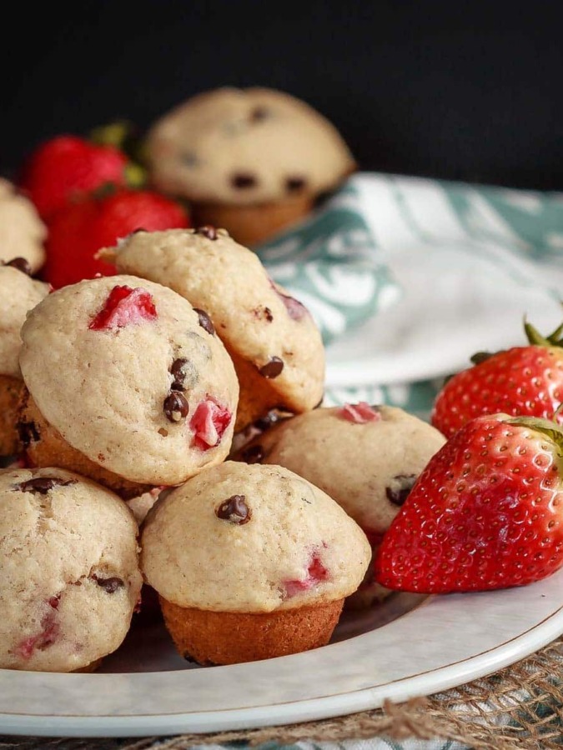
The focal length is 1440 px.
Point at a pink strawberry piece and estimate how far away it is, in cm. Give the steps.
Location: (124, 309)
Edge pixels: (88, 326), (152, 298)
Span in the image = √((152 - 88)² + (326 - 298)²) = 70 px
Physical span ≈ 1.3 cm
Depth = focal length × physical span / span in the image = 1440 × 1.3 / 70 = 26.7 cm
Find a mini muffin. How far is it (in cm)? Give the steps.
Location: (251, 562)
Edge pixels: (141, 562), (366, 564)
Span in the image = √((366 - 141)² + (564 - 562)²) = 225 px
Physical span ≈ 4.2 cm
Depth = focal length × physical span / span in the image = 1440 × 4.2 / 225 = 26.9 cm
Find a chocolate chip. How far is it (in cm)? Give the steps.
Location: (43, 484)
Edge pixels: (15, 487), (75, 481)
Span in the image = √((75 - 15)² + (487 - 481)²) = 60 px
Physical span ≈ 1.1 cm
Depth = focal length × physical span / span in the image = 1440 × 1.1 / 60 = 26.4 cm
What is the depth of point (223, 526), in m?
0.265
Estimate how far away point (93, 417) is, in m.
0.264
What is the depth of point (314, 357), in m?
0.302
